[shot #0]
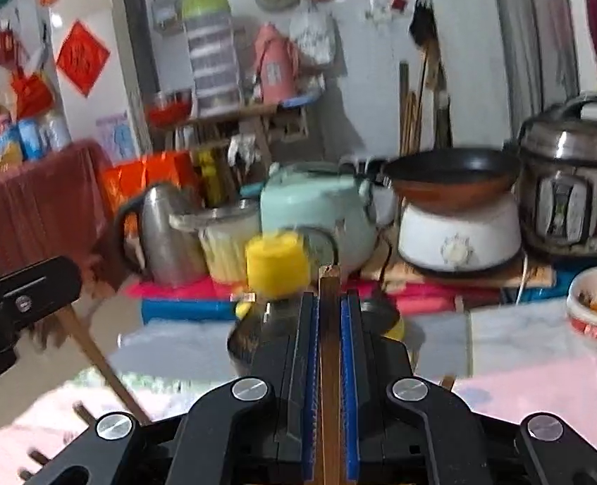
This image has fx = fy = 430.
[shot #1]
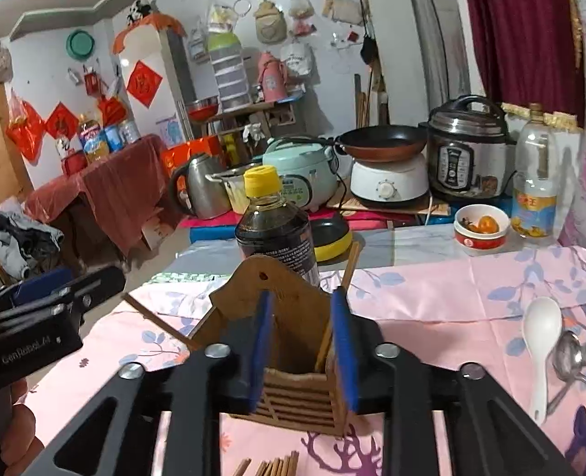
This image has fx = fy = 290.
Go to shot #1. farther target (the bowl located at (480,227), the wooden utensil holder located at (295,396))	The bowl
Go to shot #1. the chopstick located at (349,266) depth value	0.23 meters
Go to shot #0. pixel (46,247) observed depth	1.60 meters
